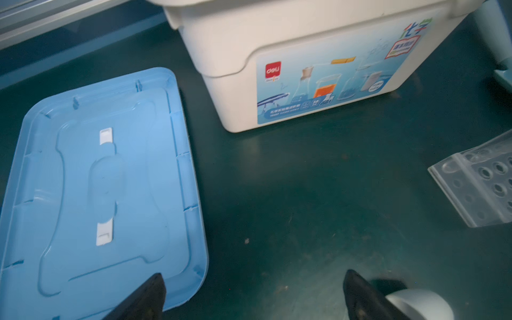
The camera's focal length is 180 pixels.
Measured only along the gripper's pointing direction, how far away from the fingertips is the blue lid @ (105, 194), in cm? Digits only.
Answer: 13.7
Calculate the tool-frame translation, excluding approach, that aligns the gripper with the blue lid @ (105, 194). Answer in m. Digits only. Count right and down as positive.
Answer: -0.185, 0.035
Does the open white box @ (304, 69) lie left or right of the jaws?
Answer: right
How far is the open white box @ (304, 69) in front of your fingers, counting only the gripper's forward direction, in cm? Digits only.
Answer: 13.8
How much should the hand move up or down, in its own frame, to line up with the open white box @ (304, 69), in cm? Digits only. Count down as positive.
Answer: -9.5
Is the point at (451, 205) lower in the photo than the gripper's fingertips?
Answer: no
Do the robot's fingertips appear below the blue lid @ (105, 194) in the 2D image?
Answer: yes
